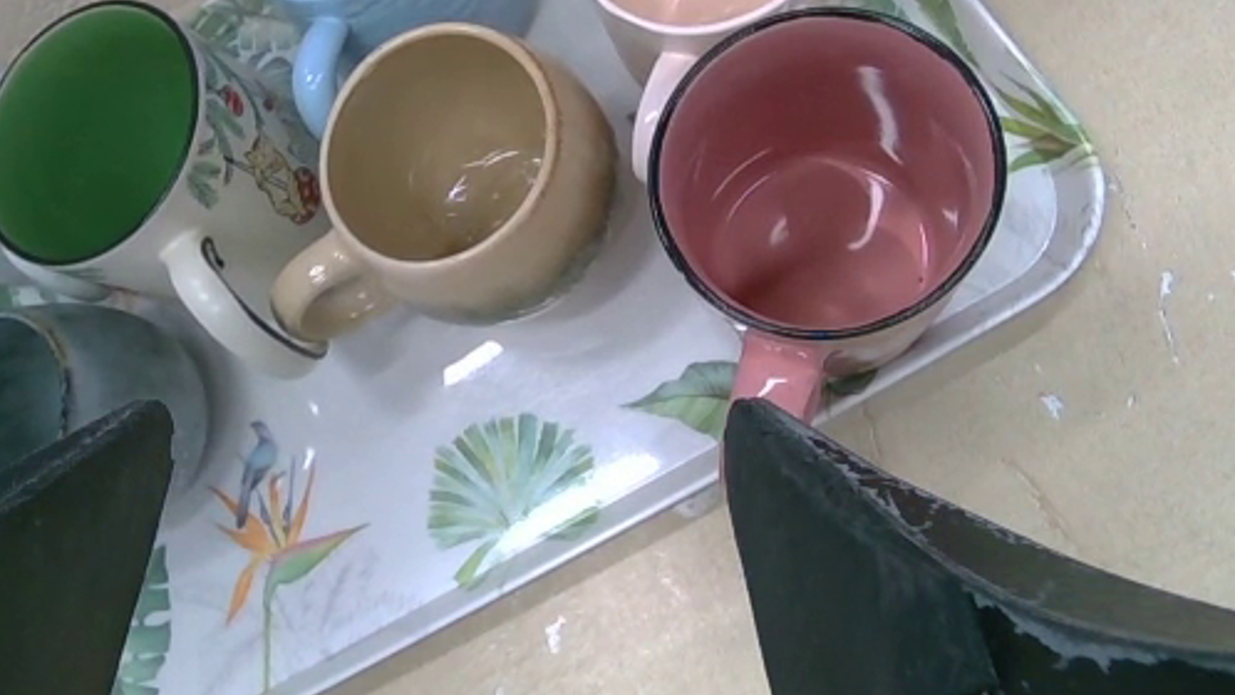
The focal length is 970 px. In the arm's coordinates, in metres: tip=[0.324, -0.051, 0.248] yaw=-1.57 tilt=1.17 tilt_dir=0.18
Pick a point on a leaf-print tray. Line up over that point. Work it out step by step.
Leaf-print tray: pixel (383, 492)
Where the gripper would land: (693, 497)
Gap right in the image ≈ -0.127 m
Gap up in the image ≈ 0.005 m
Image right, in the arm's axes = (cos(yaw), sin(yaw)) = (cos(-1.57), sin(-1.57)) = (0.001, -1.000)
Image up, in the arm's axes = (-sin(yaw), cos(yaw)) = (1.000, 0.001)
Move = gap right × image right + gap up × image up = -0.127 × (0.001, -1.000) + 0.005 × (1.000, 0.001) = (0.005, 0.127) m
New position = tip + move = (0.324, -0.051) + (0.005, 0.127) = (0.329, 0.076) m
Length of the move = √(0.005² + 0.127²) = 0.127 m
Lined up already (within 0.02 m)? 0.127 ≥ 0.02, so no
